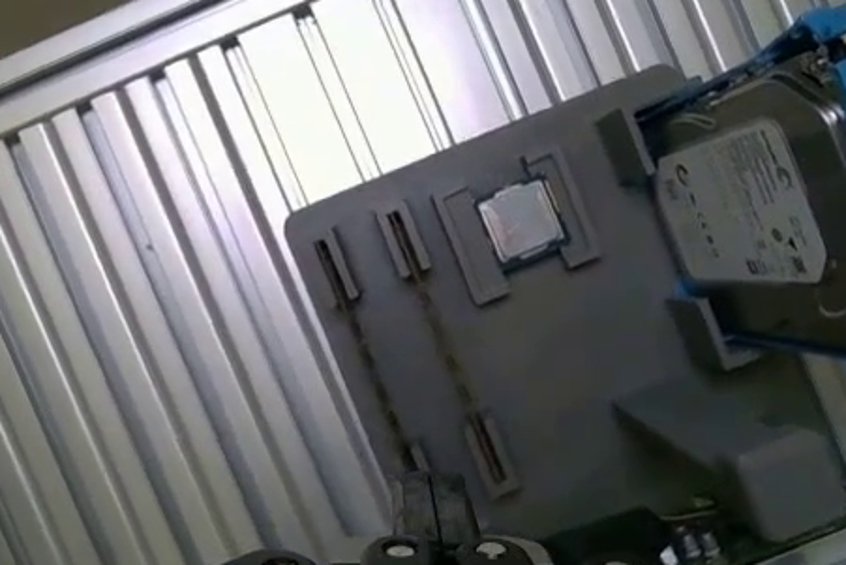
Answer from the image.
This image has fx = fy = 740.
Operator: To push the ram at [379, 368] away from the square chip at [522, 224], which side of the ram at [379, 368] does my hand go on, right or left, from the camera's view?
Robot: right
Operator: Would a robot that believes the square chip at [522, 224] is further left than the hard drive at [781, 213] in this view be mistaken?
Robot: no
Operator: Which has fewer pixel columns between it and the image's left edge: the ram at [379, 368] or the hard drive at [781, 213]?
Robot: the ram
